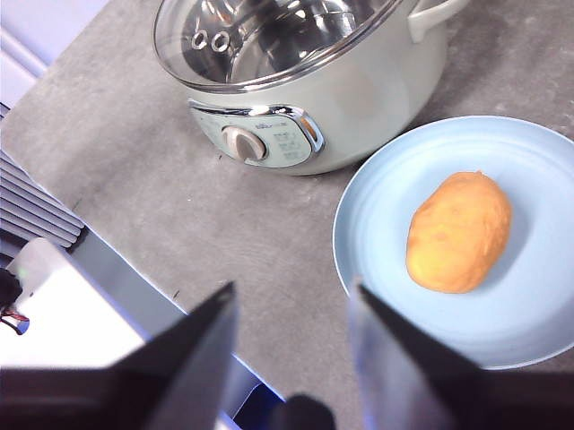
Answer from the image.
| depth at the plate | 348 mm. |
| longest extent of the potato | 89 mm. |
| the plate at (376, 216) to the potato at (460, 233) straight line | 93 mm. |
| which nearer the potato or the steamer | The potato. |
